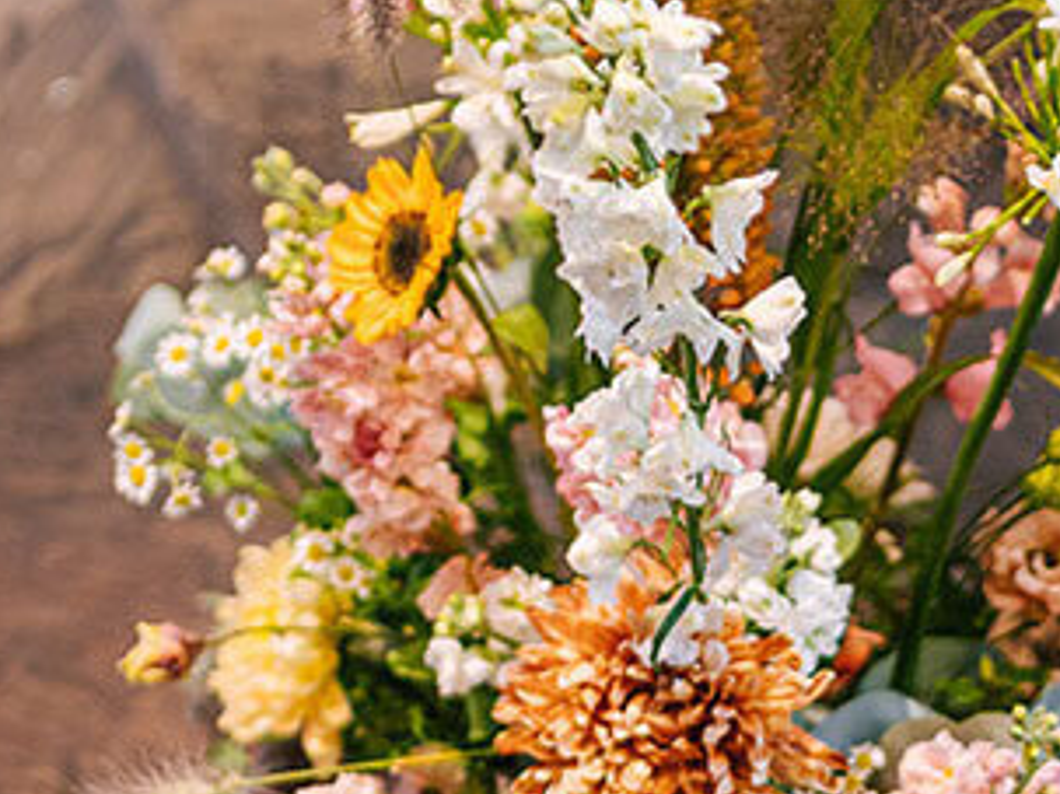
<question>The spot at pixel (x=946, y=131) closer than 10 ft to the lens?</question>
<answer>Yep</answer>
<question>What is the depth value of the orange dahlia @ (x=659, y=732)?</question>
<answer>4.7 ft</answer>
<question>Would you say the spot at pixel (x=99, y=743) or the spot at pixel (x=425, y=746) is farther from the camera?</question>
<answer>The spot at pixel (x=99, y=743)</answer>
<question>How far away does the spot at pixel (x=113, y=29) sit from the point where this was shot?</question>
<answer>8.7 ft</answer>
